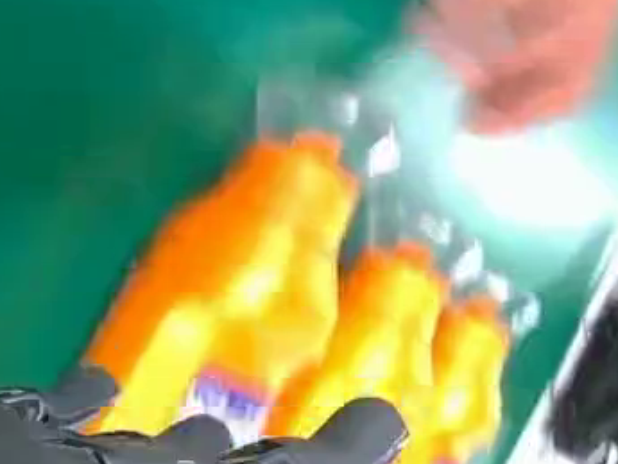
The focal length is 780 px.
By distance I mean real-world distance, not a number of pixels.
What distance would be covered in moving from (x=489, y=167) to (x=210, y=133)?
273 millimetres

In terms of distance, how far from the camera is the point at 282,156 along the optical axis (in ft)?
0.968

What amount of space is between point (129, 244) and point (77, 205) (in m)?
0.034

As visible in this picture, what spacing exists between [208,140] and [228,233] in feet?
0.188

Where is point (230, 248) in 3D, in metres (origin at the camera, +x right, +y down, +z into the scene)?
(-0.029, 0.006, 0.278)

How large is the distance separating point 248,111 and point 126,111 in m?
0.067

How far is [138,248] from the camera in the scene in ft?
1.017

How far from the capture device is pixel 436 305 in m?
0.413

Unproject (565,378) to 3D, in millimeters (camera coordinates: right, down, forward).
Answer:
(275, 160, 880)

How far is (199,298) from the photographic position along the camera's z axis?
0.273 meters

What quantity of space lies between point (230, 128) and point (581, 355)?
26.38 inches

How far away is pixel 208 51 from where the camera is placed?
0.304 meters

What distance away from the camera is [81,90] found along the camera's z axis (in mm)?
263

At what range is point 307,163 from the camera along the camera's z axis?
0.969ft

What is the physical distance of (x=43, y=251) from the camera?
0.273m

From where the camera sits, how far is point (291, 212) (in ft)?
0.949

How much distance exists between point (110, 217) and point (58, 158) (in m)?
0.036

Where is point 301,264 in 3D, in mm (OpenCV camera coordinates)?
(-4, 12, 292)
